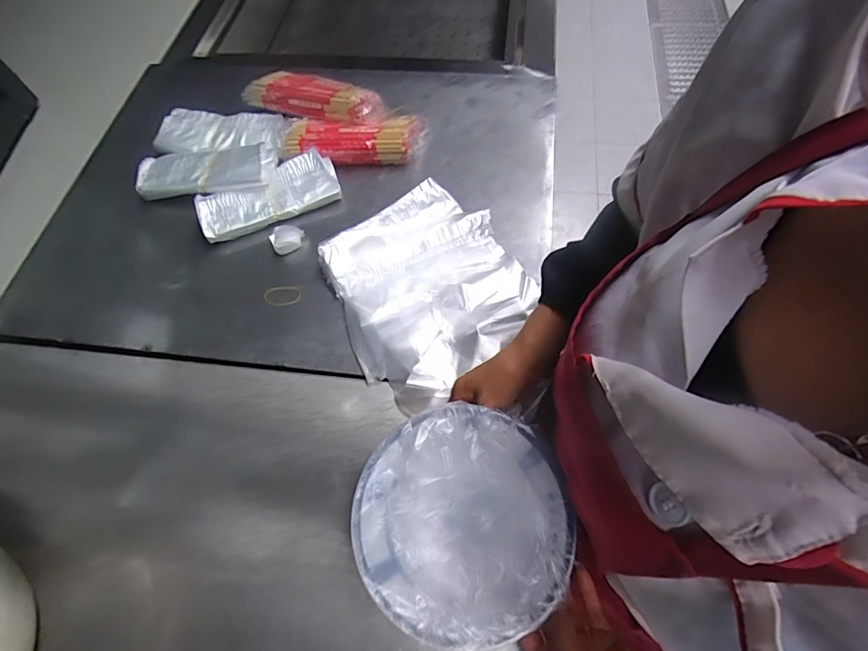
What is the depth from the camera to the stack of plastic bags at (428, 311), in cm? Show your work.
Edges: (343, 231), (448, 400)
Real span across the line of sight ≈ 26.6 cm
Apparent span = √((448 − 343)² + (400 − 231)²) = 199 px
Focal length ≈ 440 px
Depth = focal length × real span / apparent span = 440 × 26.6 / 199 = 58.8 cm
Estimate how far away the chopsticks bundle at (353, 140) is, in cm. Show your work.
Edges: (283, 140), (422, 140)
Real span across the line of sight ≈ 22.3 cm
Apparent span = 422 − 283 = 139 px
Depth = focal length × real span / apparent span = 440 × 22.3 / 139 = 70.6 cm
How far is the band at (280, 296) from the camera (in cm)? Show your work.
Edges: (263, 296), (301, 296)
Real span across the line of sight ≈ 5.4 cm
Apparent span = 301 − 263 = 38 px
Depth = focal length × real span / apparent span = 440 × 5.4 / 38 = 62.5 cm
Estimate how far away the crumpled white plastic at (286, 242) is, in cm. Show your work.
Edges: (268, 237), (304, 237)
Real span across the line of sight ≈ 5.2 cm
Apparent span = 304 − 268 = 36 px
Depth = focal length × real span / apparent span = 440 × 5.2 / 36 = 63.6 cm
